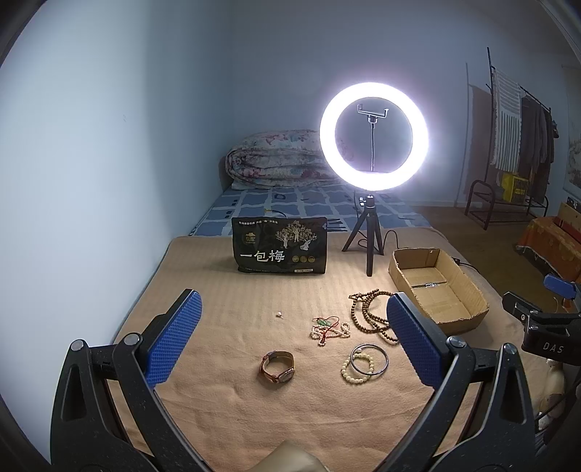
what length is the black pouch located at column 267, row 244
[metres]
0.234 metres
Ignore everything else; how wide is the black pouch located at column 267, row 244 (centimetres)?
13.9 centimetres
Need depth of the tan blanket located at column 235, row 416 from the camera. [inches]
9.5 inches
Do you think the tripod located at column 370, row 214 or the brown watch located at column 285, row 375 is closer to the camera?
the brown watch
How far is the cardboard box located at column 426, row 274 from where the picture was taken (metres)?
0.519 metres
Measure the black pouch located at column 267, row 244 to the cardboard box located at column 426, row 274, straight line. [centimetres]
43.6 centimetres
